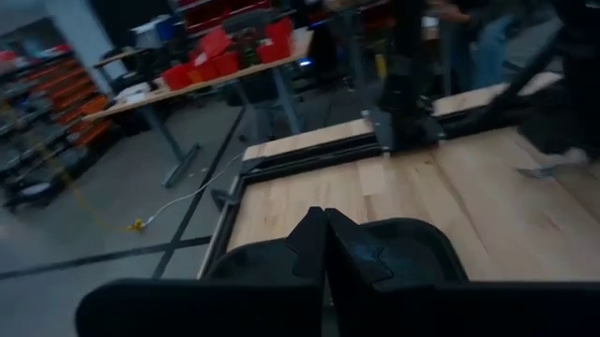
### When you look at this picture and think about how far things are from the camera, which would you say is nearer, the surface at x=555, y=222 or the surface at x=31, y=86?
Pretty sure it's the surface at x=555, y=222.

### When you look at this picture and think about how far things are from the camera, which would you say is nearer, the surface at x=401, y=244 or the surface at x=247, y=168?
Pretty sure it's the surface at x=401, y=244.

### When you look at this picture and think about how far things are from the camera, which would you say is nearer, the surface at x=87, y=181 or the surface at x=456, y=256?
Pretty sure it's the surface at x=456, y=256.

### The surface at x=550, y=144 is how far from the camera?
15.3 inches, roughly.

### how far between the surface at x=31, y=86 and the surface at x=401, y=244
Close to 177.1 inches.

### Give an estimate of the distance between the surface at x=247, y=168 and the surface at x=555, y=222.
It comes to 22.0 inches.

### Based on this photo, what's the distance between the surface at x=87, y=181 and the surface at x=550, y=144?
I'd say 161.6 inches.

